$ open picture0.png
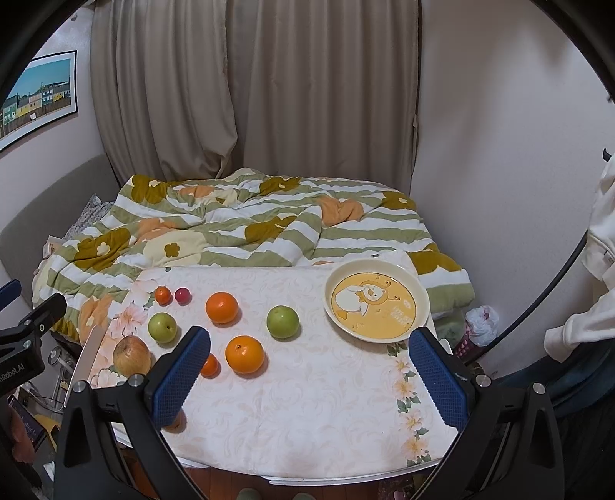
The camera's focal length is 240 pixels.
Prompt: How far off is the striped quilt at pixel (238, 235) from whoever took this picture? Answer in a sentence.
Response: It's about 34.5 inches away.

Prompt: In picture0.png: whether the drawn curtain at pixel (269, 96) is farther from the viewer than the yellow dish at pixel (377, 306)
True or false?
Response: True

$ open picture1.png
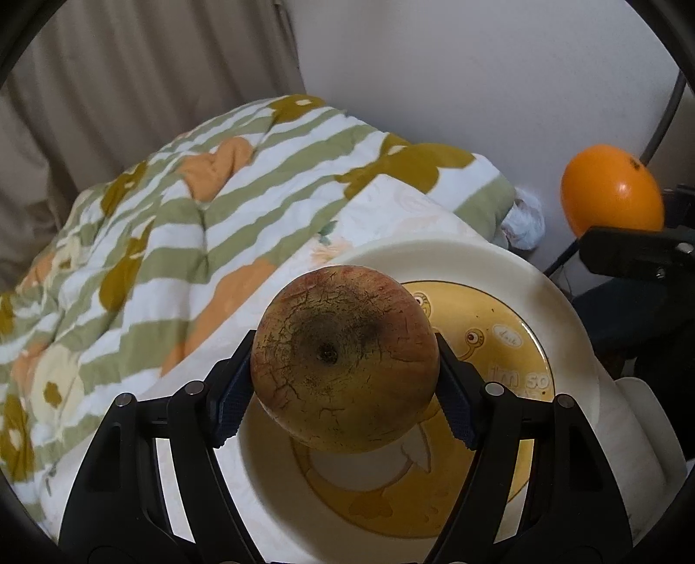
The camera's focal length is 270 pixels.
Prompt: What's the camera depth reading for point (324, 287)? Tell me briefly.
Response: Close to 3.6 inches.

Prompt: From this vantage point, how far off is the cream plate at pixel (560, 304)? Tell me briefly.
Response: Close to 4.8 inches.

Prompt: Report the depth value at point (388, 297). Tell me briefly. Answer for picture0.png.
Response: Depth: 17.1 inches.

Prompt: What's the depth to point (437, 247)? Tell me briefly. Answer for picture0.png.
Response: 30.6 inches.

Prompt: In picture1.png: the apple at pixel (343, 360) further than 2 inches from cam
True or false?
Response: True

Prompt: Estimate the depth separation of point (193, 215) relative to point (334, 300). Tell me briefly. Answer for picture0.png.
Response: Something like 22.2 inches.

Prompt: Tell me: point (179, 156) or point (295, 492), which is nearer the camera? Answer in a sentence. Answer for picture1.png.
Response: The closer one is point (295, 492).

